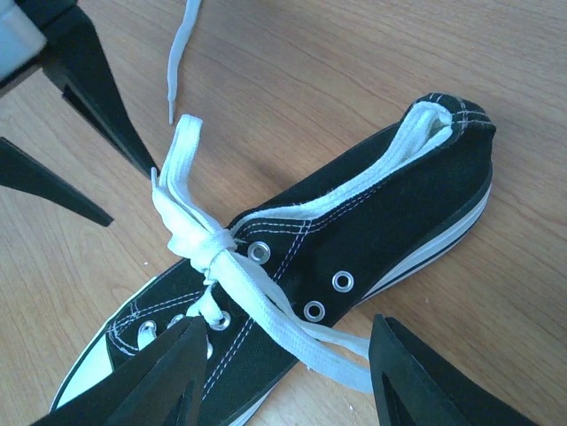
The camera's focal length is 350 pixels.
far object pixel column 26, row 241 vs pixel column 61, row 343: pixel column 26, row 241
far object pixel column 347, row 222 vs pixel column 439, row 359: pixel column 347, row 222
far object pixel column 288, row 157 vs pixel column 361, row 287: pixel column 288, row 157
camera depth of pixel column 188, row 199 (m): 0.15
